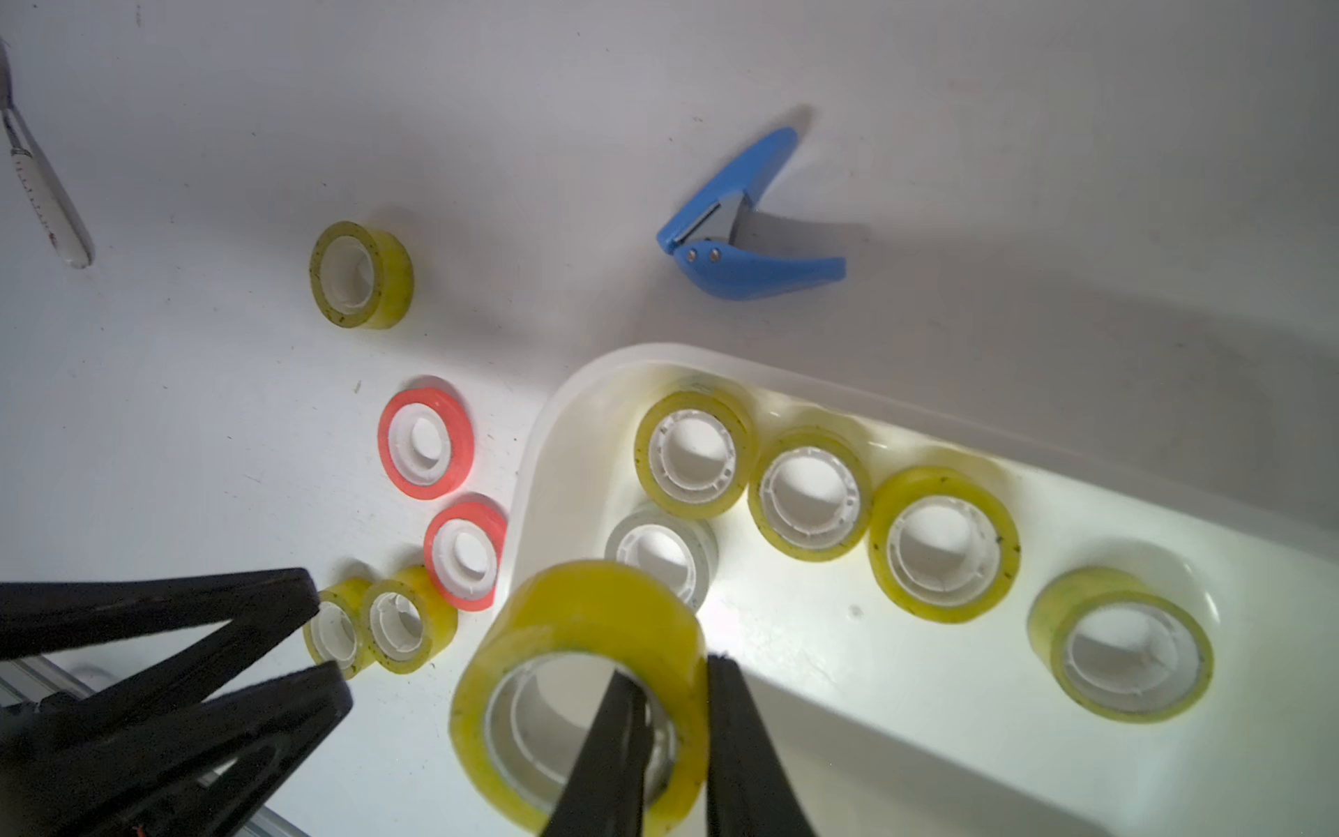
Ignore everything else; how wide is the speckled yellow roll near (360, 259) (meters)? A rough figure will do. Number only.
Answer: 0.05
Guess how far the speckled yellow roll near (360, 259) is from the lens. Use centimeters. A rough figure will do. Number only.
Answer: 24
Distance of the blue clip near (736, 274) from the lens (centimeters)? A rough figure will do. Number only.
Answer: 17
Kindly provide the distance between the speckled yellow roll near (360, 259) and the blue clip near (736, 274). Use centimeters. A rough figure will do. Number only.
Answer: 20
